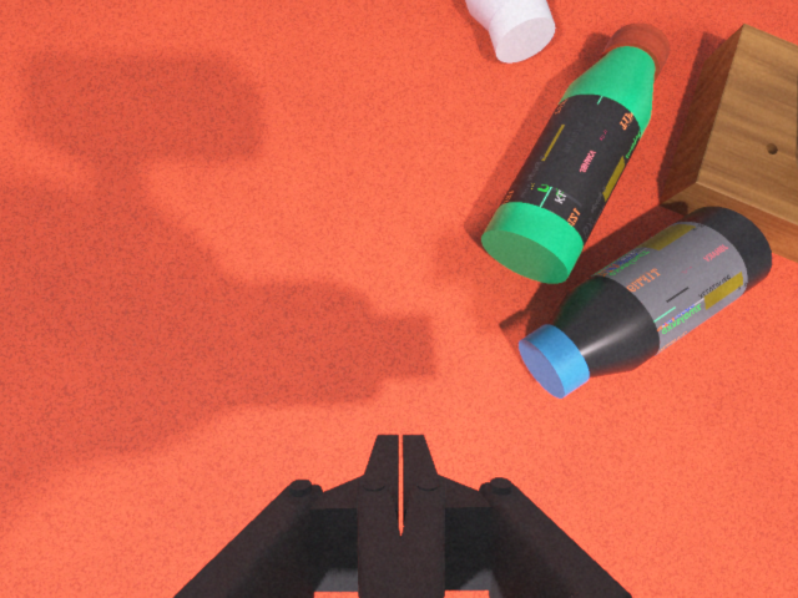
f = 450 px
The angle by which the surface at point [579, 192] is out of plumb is 79°.
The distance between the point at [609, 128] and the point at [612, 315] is 8 centimeters.
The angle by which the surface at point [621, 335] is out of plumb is 66°.
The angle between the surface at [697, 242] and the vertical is 59°.
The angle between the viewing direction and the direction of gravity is 11°.
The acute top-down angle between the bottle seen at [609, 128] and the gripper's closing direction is 59°.
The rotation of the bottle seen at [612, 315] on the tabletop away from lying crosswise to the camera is 32°.
